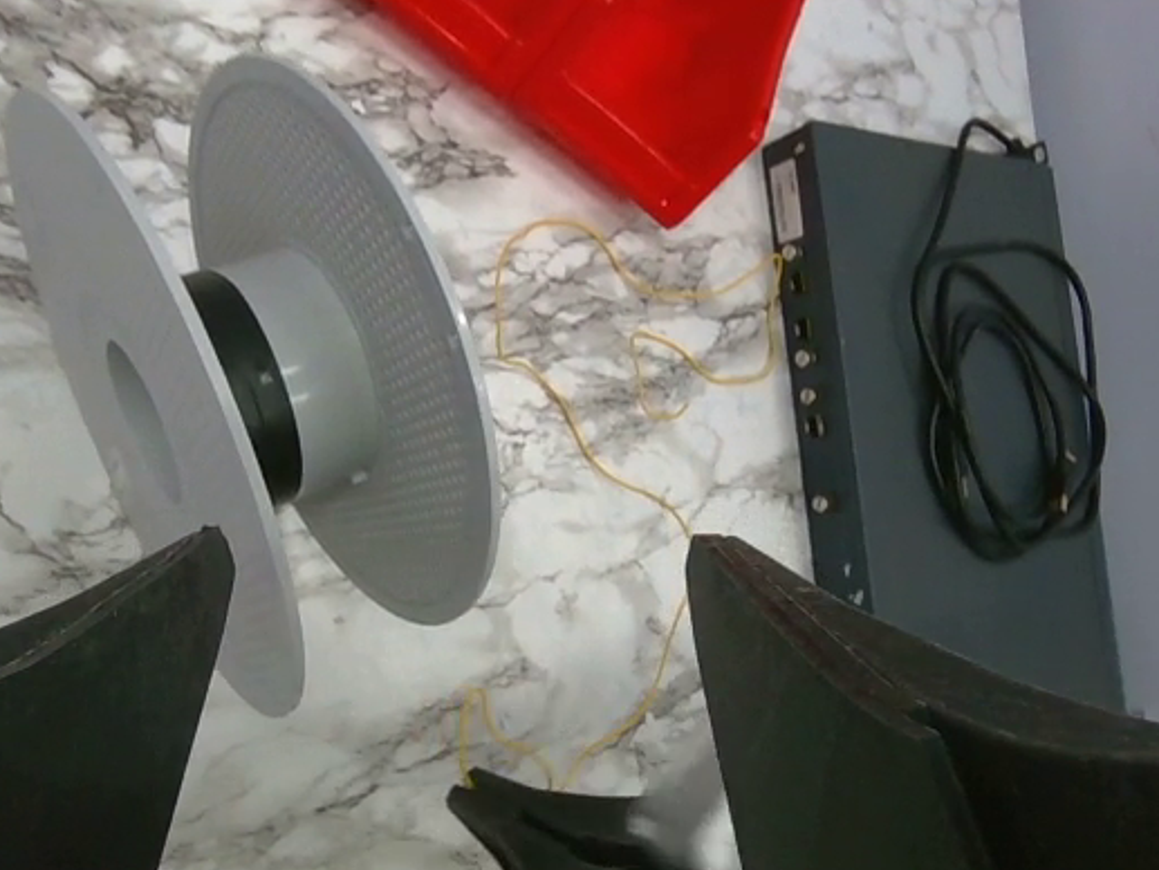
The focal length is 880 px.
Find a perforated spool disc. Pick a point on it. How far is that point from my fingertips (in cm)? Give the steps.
Where the fingertips would meet: pixel (463, 558), depth ≈ 14.9 cm
Perforated spool disc: pixel (133, 348), depth ≈ 23.7 cm
Ahead = object depth - fingertip depth = 23.7 - 14.9 = 8.8 cm
Right of the fingertips ≈ -9.3 cm
Down from the fingertips ≈ -4.6 cm
Total distance = √(ahead² + right² + down²) = √(8.8² + (-9.3)² + (-4.6)²) = 13.6 cm
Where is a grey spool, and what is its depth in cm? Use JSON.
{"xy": [303, 223], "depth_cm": 27.2}
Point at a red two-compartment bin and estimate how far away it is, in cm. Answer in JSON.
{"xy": [626, 21], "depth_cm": 52.7}
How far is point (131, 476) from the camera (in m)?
0.324
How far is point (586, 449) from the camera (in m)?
0.486
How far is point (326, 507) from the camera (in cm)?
34.9
